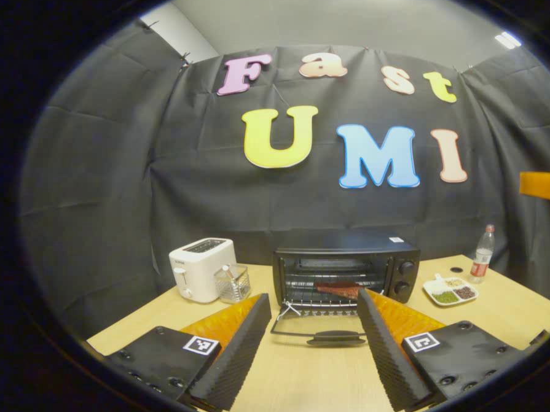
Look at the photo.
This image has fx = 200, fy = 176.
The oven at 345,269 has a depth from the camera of 62 cm.
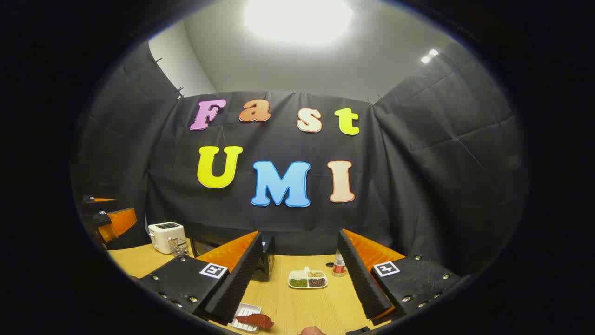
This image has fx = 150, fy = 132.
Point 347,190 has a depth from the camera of 94 cm.
